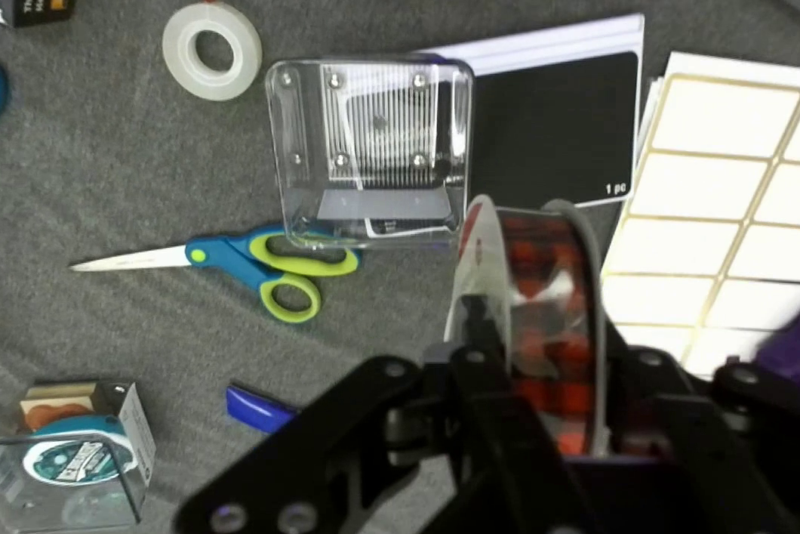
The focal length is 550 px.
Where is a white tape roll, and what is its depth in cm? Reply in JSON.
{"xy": [241, 32], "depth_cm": 32.6}
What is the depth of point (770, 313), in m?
0.504
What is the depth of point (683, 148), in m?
0.411
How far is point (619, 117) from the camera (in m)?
0.391
